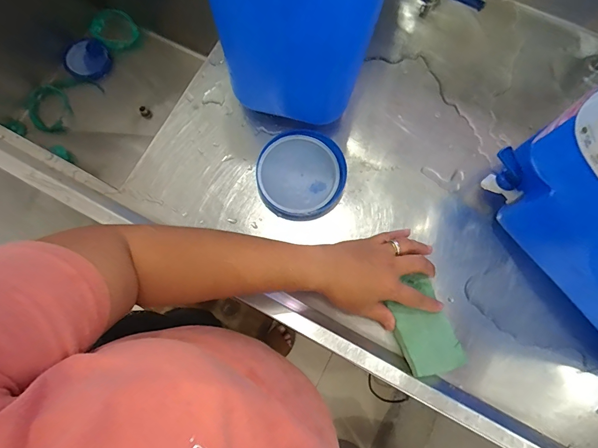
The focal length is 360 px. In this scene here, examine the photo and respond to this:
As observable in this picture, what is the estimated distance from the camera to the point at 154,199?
0.495 m

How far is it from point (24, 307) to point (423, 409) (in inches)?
44.88

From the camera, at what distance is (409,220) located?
497 mm

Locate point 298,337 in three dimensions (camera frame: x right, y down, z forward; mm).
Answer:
(-4, 399, 1252)

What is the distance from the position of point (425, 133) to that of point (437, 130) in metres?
0.017

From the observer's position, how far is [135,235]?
0.315 metres

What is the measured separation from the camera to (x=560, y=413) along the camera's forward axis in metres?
0.430

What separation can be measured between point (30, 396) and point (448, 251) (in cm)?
45.9

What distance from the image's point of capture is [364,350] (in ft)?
1.457

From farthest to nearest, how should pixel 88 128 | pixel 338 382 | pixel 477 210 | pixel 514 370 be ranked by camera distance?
pixel 338 382, pixel 88 128, pixel 477 210, pixel 514 370

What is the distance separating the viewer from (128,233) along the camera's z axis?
0.314 metres

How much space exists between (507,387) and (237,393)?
367mm

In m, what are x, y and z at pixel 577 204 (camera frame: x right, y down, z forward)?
(0.266, -0.019, 0.348)

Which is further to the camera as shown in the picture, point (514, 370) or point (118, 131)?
point (118, 131)

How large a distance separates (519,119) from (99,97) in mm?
958

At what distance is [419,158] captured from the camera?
510 mm

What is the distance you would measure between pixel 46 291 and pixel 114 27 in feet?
3.542

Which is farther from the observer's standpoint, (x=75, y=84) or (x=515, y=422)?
(x=75, y=84)

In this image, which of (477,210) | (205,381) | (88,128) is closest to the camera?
(205,381)

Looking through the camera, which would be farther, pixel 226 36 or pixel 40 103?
pixel 40 103

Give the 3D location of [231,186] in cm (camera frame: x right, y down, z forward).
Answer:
(-9.7, -5.4, 50.8)

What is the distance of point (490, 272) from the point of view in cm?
47.4

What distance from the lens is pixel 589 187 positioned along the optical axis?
1.065 ft
